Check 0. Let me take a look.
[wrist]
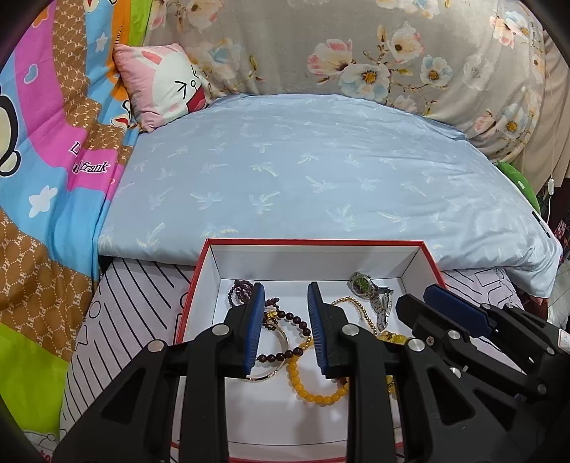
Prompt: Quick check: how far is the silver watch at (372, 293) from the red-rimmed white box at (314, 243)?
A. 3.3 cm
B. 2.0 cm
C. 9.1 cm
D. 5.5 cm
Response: C.

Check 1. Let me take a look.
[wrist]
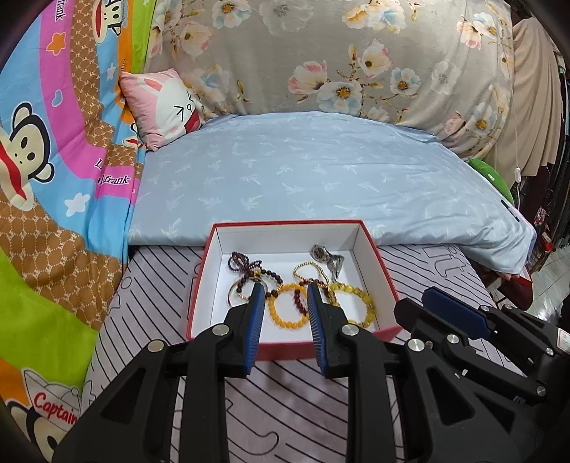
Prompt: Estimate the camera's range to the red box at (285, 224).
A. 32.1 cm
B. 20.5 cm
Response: A.

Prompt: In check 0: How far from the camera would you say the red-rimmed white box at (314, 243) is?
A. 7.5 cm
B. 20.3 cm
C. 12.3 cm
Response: B.

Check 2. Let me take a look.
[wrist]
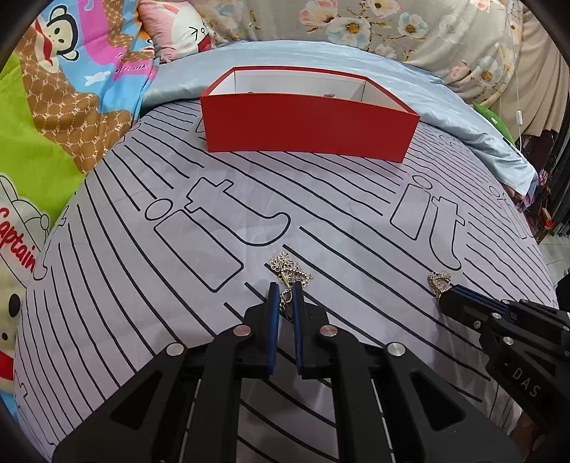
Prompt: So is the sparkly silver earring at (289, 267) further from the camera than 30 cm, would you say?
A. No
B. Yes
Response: A.

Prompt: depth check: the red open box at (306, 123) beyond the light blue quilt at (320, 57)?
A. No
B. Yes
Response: A.

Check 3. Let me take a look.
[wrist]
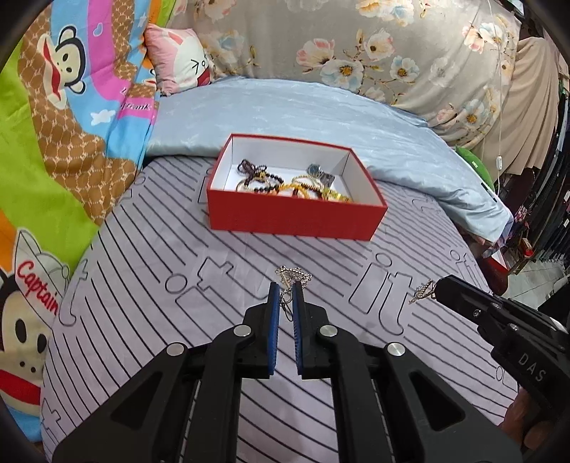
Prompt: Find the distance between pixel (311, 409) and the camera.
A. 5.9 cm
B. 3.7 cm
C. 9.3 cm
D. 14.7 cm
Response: D.

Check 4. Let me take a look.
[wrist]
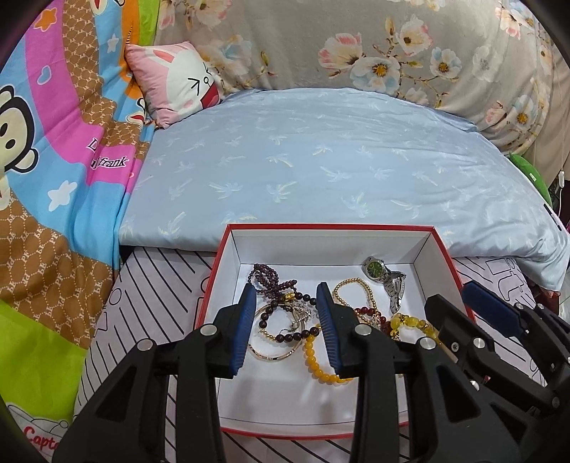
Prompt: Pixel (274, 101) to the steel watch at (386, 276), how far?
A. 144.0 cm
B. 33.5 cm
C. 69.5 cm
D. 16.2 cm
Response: C.

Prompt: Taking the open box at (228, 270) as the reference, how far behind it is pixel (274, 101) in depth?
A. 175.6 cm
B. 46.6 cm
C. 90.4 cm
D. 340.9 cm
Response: B.

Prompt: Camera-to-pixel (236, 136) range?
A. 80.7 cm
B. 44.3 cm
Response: B.

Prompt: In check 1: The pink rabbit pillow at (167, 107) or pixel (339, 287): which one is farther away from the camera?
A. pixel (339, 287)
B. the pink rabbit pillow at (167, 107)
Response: B.

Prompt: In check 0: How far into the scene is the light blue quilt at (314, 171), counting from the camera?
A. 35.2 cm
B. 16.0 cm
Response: A.

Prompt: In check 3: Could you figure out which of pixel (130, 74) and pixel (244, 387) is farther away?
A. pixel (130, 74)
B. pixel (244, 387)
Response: A.

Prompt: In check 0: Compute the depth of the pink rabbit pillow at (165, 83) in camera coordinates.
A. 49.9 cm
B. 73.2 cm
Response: A.

